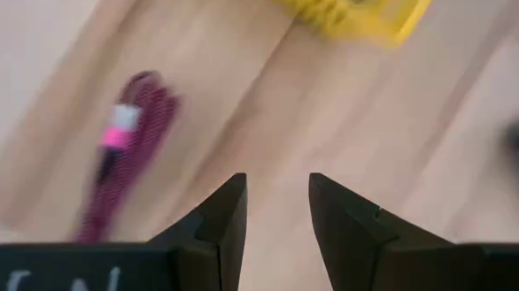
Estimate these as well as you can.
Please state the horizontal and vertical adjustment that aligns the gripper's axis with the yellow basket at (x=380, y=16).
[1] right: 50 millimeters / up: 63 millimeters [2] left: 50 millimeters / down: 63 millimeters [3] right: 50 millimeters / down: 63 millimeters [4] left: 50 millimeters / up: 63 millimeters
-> 1
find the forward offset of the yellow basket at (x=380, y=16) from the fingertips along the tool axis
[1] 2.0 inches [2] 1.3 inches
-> 1
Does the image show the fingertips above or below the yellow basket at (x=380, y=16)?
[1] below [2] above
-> 1
